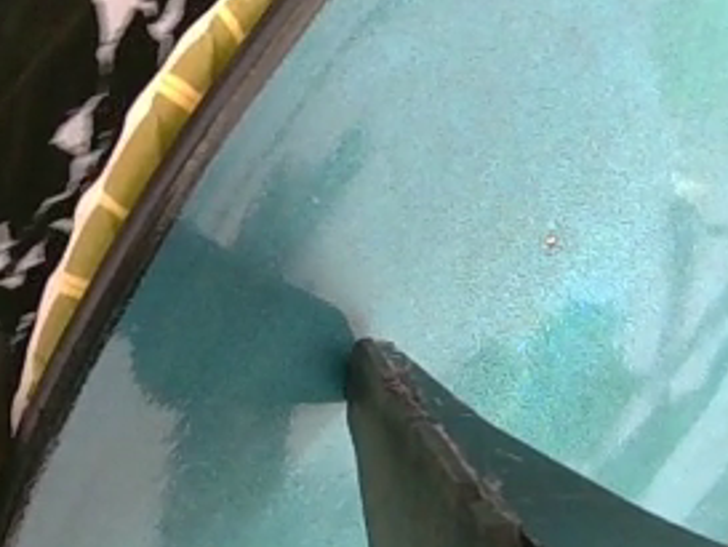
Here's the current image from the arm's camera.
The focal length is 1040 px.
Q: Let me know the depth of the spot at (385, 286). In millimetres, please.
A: about 137 mm
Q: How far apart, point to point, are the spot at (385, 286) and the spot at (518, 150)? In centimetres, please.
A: about 2.6 cm
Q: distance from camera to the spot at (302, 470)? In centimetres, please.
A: about 14.1 cm
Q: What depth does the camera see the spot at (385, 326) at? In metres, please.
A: about 0.140 m
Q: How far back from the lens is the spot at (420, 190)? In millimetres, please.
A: about 133 mm
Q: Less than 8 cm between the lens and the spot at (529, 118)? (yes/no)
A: no
